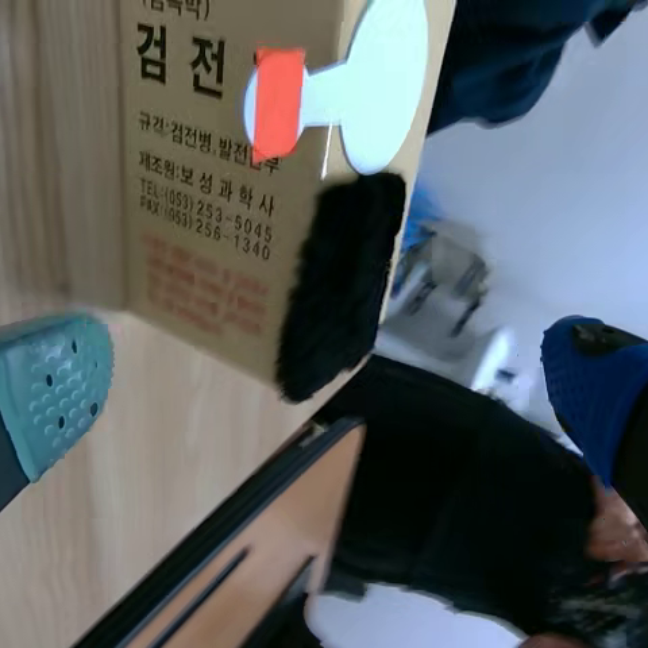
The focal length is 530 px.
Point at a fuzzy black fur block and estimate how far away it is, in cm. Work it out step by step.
Location: (334, 290)
Edges: (314, 393), (364, 176)
Apparent span = √((364 - 314)² + (393 - 176)²) = 223 px
Physical span ≈ 9.9 cm
Depth = focal length × physical span / apparent span = 530 × 9.9 / 223 = 23.5 cm
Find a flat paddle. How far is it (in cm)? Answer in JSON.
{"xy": [375, 83], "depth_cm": 19.9}
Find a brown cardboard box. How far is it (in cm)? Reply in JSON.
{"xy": [191, 174], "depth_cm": 21.5}
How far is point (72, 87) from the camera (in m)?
0.210
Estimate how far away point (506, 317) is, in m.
2.322
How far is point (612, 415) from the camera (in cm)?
9.0
